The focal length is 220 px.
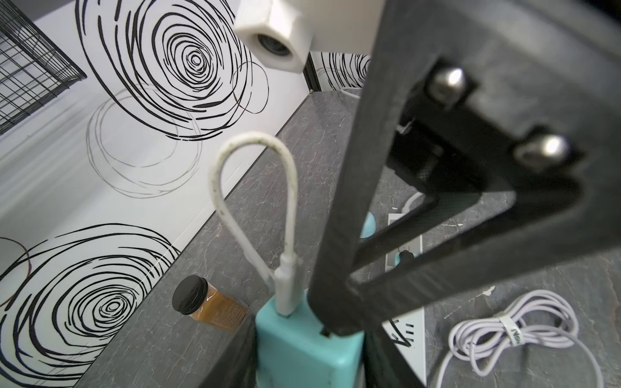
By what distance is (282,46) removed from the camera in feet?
0.325

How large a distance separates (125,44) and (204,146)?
209 mm

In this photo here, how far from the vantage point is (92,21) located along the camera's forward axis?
34.3 cm

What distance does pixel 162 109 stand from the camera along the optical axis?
44.1 centimetres

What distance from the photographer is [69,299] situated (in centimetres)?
39.1

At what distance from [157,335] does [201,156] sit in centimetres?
34.8

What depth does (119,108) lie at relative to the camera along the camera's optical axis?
392 millimetres

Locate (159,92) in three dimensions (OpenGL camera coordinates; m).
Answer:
(-0.296, 0.194, -0.433)

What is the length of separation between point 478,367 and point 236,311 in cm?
29.4

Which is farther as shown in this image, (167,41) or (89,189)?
(167,41)

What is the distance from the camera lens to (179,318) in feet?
1.261

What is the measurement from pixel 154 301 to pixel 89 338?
0.448 ft

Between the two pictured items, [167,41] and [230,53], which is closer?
[167,41]

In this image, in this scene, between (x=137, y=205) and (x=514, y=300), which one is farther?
(x=137, y=205)

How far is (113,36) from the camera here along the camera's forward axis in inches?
14.33

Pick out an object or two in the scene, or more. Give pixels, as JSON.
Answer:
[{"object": "thick white cable", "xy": [291, 188]}]

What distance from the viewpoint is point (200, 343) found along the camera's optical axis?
1.125 feet

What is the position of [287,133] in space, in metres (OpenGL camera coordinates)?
(-0.061, 0.167, -0.620)
